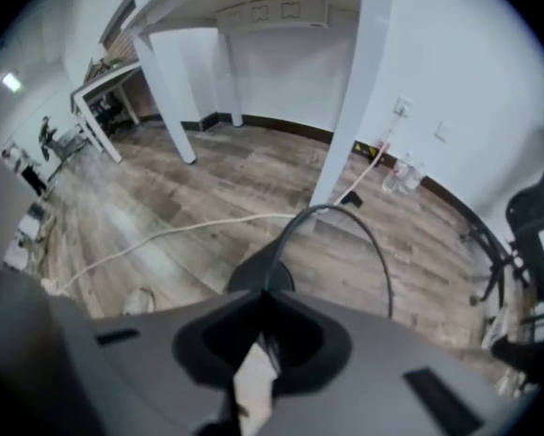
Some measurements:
What depth would a depth sensor at the camera report for point <235, 175>? Round it. Say it as you would aloud.
Answer: Sixty-five centimetres
What depth would a depth sensor at the camera report for point <318, 142>? Round it. Say it as you would aloud.
Answer: Eighty-three centimetres
What depth would a depth sensor at the camera report for point <379, 286>? Round it. Say it as you would aloud.
Answer: Thirty-eight centimetres
What depth would a depth sensor at the camera report for point <380, 181>? Round it. Say it as you would aloud.
Answer: Sixty-six centimetres
What depth would a depth sensor at the camera report for point <156, 184>? Round it. Say it as you would aloud.
Answer: Sixty-three centimetres
What depth would a depth sensor at the camera report for point <341, 294>? Round it. Say it as you would aloud.
Answer: Thirty-eight centimetres
